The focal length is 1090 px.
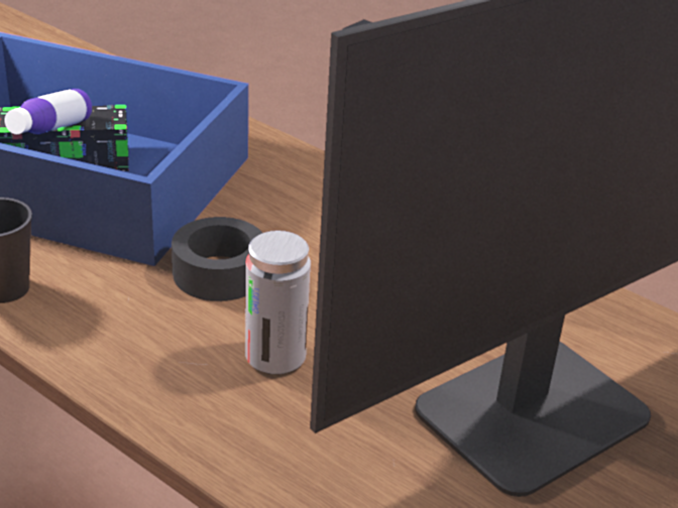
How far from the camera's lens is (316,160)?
63.38 inches

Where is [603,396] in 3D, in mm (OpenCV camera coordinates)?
(291, 157, 1195)

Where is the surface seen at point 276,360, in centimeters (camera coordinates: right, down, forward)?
(-6.8, 11.6, 119.3)

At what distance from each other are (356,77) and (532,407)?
1.756 feet

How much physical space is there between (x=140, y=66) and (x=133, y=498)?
0.774 meters

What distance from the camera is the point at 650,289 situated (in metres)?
2.505

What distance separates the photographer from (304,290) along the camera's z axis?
1159 mm

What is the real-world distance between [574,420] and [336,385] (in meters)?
0.347

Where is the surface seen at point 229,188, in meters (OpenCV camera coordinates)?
(-0.153, -0.091, 1.531)

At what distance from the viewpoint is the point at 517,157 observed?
0.929 m

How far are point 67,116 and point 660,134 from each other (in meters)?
0.781

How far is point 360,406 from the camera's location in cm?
97.1

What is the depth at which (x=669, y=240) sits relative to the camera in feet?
3.827

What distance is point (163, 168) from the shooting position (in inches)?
52.39

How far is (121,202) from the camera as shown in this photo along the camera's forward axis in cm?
133.0

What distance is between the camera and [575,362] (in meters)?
1.241

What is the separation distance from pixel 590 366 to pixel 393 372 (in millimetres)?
353

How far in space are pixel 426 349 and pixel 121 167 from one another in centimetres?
70.6
